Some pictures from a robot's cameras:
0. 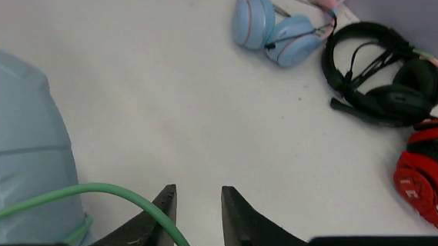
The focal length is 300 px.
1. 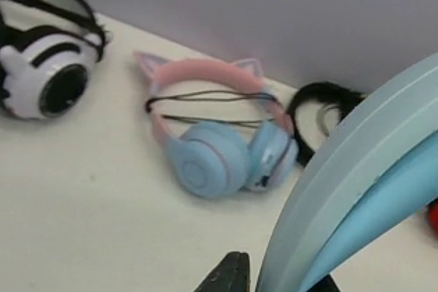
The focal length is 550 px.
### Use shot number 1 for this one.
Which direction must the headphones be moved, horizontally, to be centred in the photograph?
Right.

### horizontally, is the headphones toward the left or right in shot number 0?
Right.

